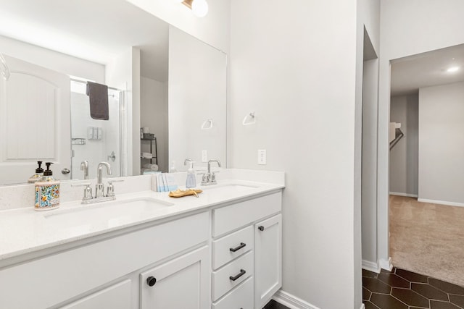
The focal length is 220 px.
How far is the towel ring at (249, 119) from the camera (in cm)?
187.8
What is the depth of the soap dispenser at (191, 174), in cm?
158.6
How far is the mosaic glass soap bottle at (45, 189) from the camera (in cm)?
96.7
